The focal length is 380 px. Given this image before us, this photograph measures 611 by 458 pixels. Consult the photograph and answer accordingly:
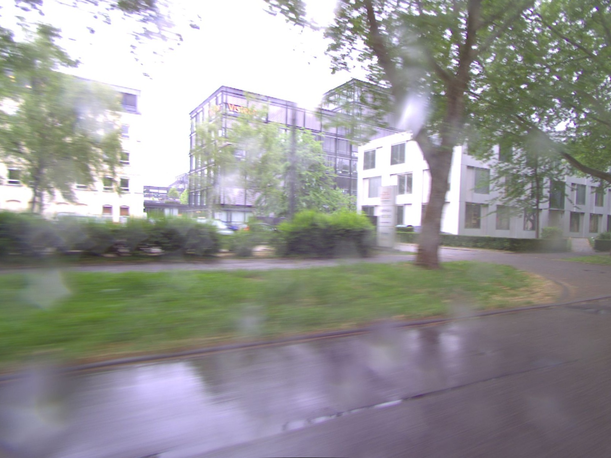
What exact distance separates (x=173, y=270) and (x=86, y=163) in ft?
55.2

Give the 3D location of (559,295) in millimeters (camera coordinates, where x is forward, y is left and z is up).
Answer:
(9400, -6389, -1613)

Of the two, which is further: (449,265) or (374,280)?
(449,265)

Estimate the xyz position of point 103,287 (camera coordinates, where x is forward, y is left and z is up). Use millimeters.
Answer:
(7304, 3918, -1091)

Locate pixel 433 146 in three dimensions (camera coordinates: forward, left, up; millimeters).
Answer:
(12253, -4162, 2595)

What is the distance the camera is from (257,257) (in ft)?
45.8

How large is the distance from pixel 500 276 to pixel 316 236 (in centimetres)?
718

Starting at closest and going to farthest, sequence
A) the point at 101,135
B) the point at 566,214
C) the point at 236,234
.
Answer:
the point at 236,234 → the point at 101,135 → the point at 566,214

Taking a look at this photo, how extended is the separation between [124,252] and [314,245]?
723 cm

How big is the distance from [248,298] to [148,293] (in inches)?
81.3

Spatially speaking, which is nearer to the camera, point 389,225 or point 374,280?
point 374,280

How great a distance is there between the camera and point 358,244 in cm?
1701

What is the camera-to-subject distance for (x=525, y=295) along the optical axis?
29.0 ft

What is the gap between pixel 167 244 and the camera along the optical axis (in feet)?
42.1

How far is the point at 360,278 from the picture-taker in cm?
991

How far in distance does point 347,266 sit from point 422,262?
7.79 ft

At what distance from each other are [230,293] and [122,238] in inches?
263

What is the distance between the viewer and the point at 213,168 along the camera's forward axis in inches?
1317

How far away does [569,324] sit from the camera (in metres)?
6.56

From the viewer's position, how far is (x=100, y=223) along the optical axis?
11.7 metres

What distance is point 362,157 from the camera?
159 ft

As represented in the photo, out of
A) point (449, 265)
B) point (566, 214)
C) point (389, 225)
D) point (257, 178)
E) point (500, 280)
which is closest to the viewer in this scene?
point (500, 280)

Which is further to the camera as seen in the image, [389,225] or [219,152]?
[219,152]
